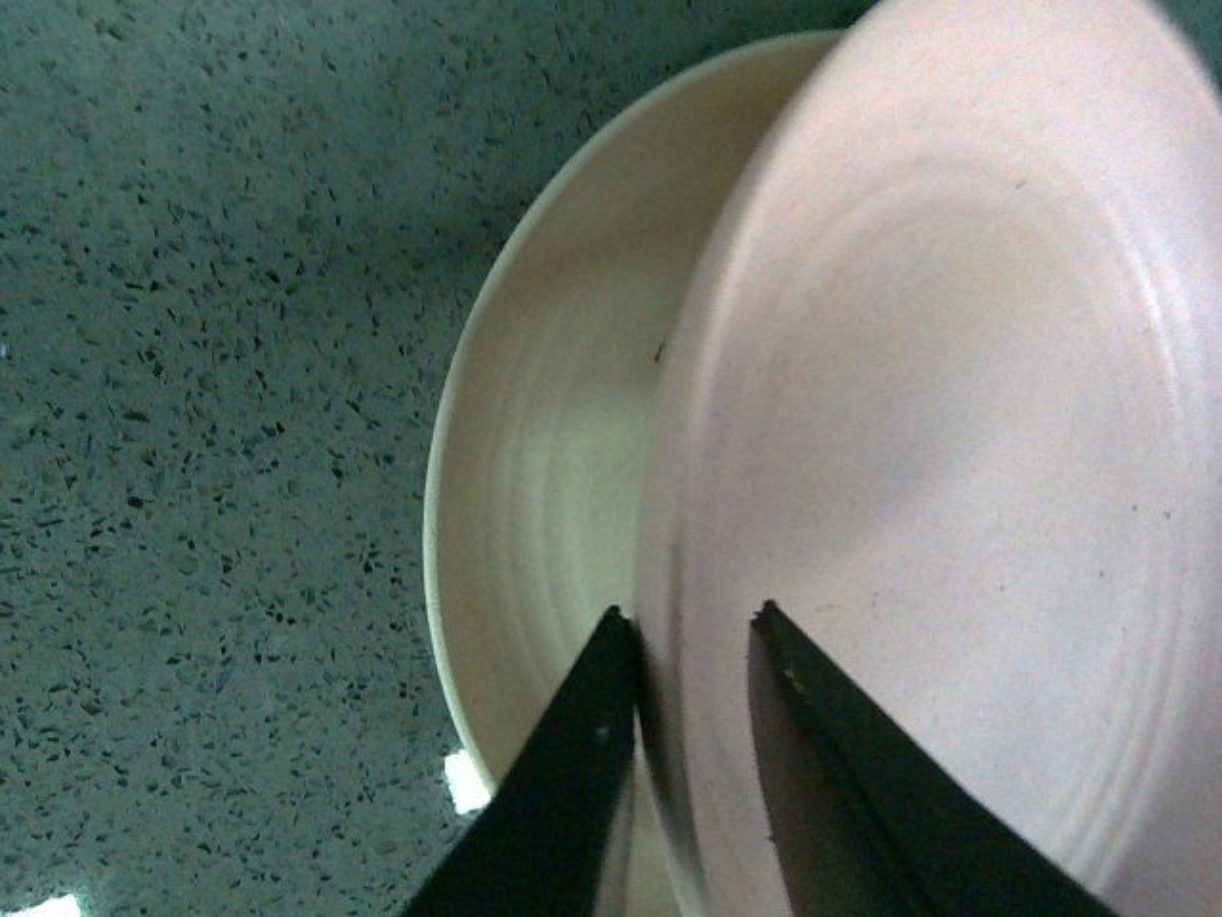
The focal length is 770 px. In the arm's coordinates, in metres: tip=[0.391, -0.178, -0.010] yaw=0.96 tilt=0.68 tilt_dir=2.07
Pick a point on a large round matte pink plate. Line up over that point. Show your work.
Large round matte pink plate: at (940, 411)
Going straight down, the gripper lands at: (676, 630)
Error right in the image ≈ 0.062 m
Error up in the image ≈ 0.036 m
Image right, in the arm's axes = (cos(yaw), sin(yaw)) = (cos(0.96), sin(0.96)) = (0.574, 0.819)
Image up, in the arm's axes = (-sin(yaw), cos(yaw)) = (-0.819, 0.574)
Move = error right × image right + error up × image up = 0.062 × (0.574, 0.819) + 0.036 × (-0.819, 0.574) = (0.006, 0.071) m
Goal = tip + move = (0.391, -0.178) + (0.006, 0.071) = (0.397, -0.107) m
Length of the move = √(0.006² + 0.071²) = 0.071 m
Lined up before the move (within 0.02 m)? 0.071 ≥ 0.02, so no
